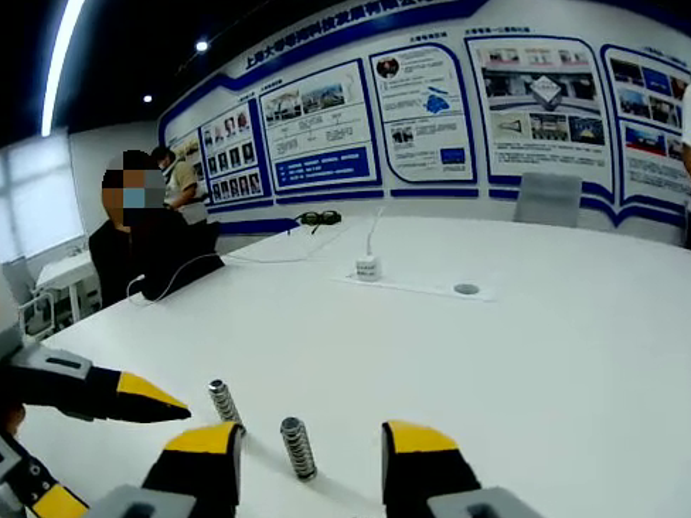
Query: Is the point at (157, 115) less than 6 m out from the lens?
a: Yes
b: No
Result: a
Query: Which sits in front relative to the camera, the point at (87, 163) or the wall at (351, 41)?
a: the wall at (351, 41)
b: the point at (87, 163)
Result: a
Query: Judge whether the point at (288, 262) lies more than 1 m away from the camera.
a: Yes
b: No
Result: b
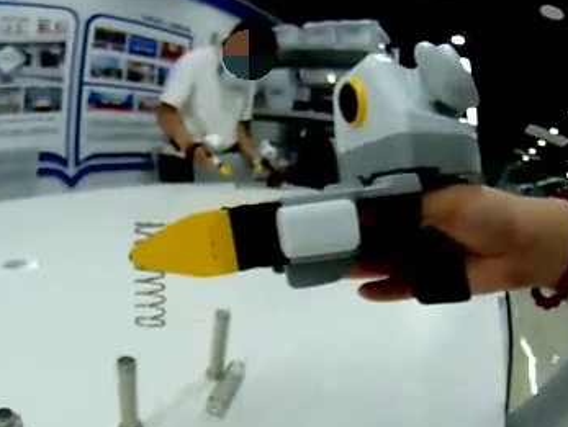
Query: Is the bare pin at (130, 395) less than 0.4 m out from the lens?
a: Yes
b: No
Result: a
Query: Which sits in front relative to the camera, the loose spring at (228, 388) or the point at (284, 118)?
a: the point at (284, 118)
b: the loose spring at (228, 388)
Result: b
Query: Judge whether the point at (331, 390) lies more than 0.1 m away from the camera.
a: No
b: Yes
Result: b
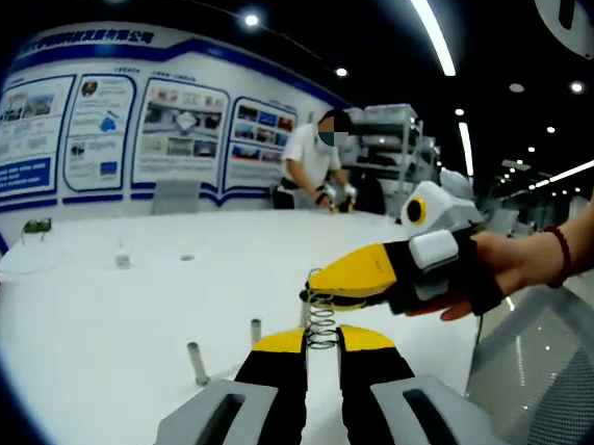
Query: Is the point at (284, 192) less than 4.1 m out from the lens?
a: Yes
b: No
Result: a
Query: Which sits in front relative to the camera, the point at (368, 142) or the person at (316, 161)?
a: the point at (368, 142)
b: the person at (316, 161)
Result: b
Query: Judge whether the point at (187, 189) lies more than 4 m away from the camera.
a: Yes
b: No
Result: b
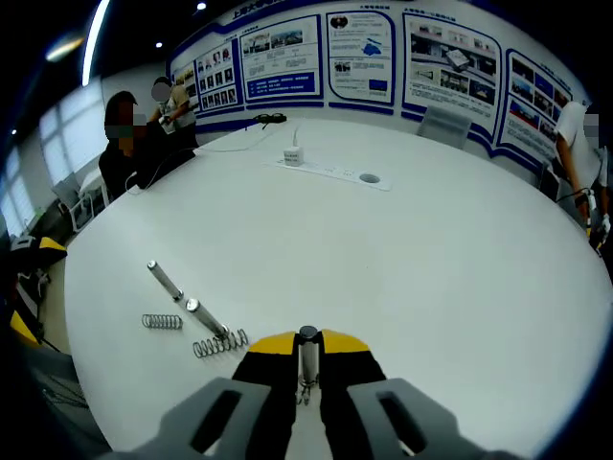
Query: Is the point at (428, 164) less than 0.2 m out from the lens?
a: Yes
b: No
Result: b
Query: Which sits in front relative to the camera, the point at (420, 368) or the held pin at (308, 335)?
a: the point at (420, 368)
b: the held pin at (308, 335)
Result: b
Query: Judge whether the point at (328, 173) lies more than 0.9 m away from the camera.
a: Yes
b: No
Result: b
